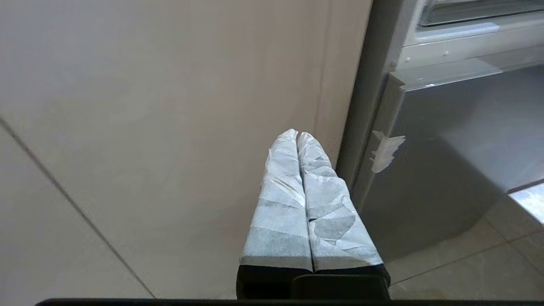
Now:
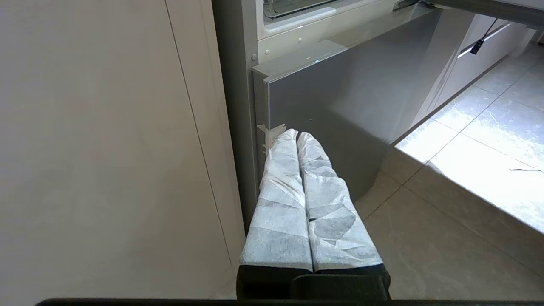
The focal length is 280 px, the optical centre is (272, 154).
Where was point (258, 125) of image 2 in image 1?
[375, 131]
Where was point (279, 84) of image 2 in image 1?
[414, 95]
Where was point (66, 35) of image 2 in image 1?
[246, 15]
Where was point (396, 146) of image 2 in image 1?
[511, 195]
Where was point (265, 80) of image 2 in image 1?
[401, 87]
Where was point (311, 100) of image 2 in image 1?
[440, 119]
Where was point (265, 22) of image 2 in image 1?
[416, 29]
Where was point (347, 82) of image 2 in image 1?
[486, 109]
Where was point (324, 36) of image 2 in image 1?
[474, 54]
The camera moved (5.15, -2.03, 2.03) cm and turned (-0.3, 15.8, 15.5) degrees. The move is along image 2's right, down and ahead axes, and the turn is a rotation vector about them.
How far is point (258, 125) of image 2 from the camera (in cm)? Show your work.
Same point in image 1: (375, 131)
Lens distortion: small
Without the rotation = (375, 131) rotated by (0.3, -15.8, -15.5) degrees = (285, 116)
Disparity in x = 285 - 258 = 27 px
Pixels from centre = 285 - 272 = 13 px
Depth = (focal length * move right - pixels from centre * move ahead) / disparity = (280 * 5.15 - 13 * 2.03) / 27 = (1442 - 26.39) / 27 = 1415.61 / 27 = 52.4 cm
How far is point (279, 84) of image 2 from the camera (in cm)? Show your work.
Same point in image 1: (414, 95)
Lens distortion: small
Without the rotation = (414, 95) rotated by (0.3, -15.8, -15.5) degrees = (309, 75)
Disparity in x = 309 - 279 = 30 px
Pixels from centre = 309 - 272 = 37 px
Depth = (focal length * move right - pixels from centre * move ahead) / disparity = (280 * 5.15 - 37 * 2.03) / 30 = (1442 - 75.11) / 30 = 1366.89 / 30 = 45.6 cm
